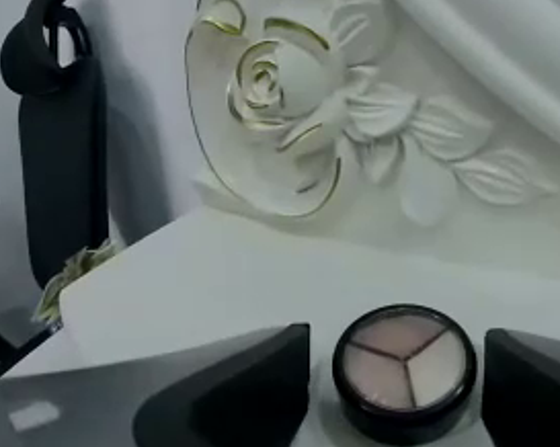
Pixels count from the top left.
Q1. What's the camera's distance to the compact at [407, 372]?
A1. roughly 8.3 cm

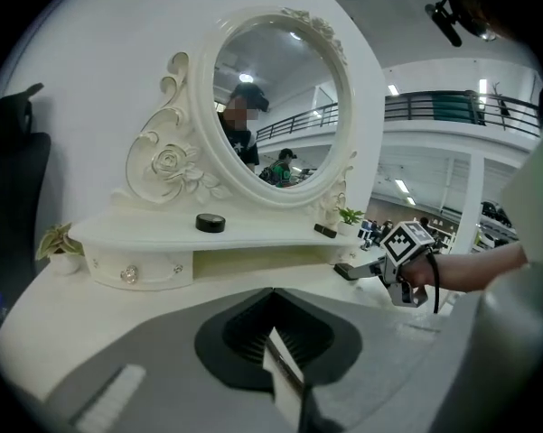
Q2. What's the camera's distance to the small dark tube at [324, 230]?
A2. roughly 37.9 cm

